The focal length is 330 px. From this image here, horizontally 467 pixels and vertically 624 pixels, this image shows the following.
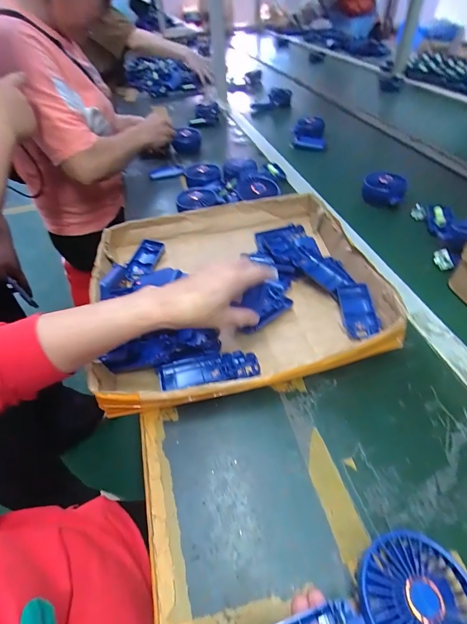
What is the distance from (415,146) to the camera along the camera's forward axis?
0.935 meters

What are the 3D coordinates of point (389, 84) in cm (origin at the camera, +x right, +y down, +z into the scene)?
(58.7, -85.5, 122.9)

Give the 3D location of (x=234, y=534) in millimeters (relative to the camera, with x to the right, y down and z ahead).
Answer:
(1, 214, 315)

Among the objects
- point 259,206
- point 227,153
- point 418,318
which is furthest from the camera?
point 227,153

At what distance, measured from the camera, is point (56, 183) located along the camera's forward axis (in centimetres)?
81.3

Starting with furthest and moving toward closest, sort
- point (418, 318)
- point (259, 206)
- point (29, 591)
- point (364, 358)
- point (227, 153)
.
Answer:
point (227, 153) > point (259, 206) > point (418, 318) > point (364, 358) > point (29, 591)

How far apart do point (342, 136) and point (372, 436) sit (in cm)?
99.5

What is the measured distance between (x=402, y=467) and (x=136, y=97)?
59.61 inches

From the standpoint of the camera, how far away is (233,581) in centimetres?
29.1

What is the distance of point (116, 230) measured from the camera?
58.5 cm

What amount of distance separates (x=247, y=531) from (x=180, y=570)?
0.069 m

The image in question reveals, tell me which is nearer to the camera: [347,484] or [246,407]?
[347,484]

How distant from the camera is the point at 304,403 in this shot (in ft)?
1.329

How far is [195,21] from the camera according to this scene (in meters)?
1.705

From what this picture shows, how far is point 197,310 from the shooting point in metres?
0.339

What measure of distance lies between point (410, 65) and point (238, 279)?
1.473m

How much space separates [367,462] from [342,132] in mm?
1027

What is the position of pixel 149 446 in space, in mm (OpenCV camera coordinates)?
(-97, 155, 377)

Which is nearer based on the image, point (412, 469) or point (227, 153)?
point (412, 469)

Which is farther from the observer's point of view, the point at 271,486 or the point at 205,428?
the point at 205,428

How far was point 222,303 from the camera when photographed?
0.349m

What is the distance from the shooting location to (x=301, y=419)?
0.391 m

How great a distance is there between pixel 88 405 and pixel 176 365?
2.989 feet
